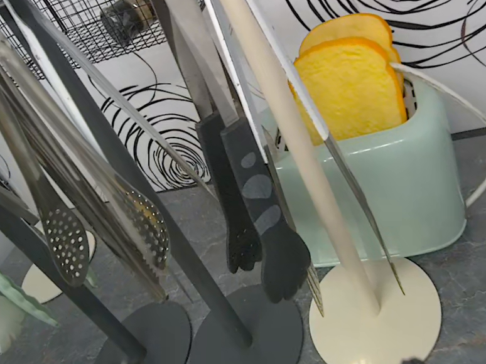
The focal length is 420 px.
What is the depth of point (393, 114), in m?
0.413
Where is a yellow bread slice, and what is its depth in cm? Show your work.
Location: (358, 25)
Opposite edges: (308, 32), (391, 38)
Apparent span = sqrt((391 - 308)^2 + (38 - 32)^2) = 83 px
True span: about 8.6 cm
Depth = focal length * true span / apparent span = 420 * 8.6 / 83 = 43.5 cm
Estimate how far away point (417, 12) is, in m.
0.542
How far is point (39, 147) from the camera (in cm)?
27.1
